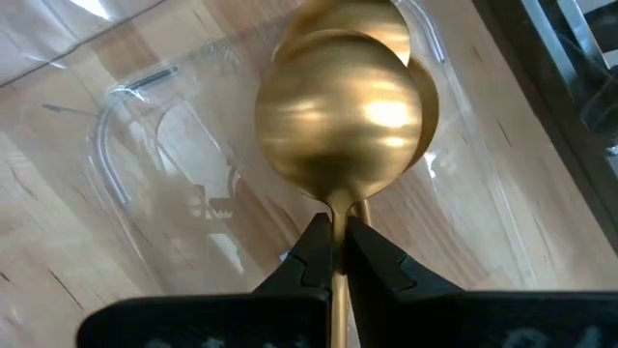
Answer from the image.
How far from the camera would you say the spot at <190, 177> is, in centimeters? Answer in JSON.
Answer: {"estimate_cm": 12.1}
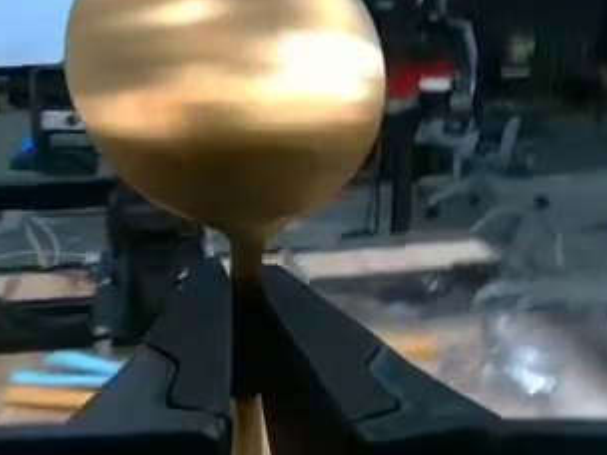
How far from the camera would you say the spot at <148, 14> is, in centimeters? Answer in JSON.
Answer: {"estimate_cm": 8.9}
